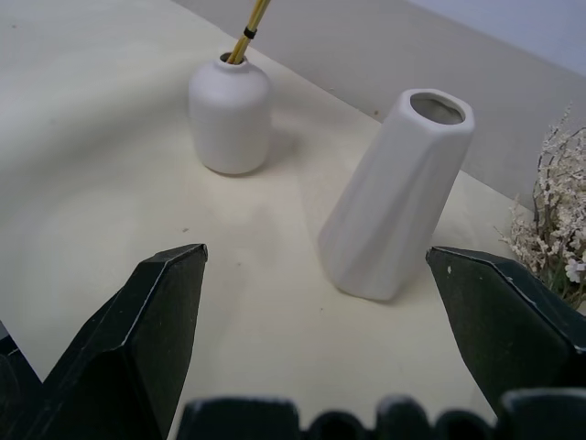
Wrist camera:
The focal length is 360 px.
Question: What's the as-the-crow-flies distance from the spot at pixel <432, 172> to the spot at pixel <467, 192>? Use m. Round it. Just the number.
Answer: 0.21

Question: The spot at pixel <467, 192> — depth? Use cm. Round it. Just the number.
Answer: 38

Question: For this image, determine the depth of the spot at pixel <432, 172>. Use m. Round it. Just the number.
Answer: 0.20

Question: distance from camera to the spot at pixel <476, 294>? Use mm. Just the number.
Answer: 81

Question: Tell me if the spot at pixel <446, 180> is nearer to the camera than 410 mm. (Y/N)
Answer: Y

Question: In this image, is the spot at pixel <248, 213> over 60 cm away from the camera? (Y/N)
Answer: N

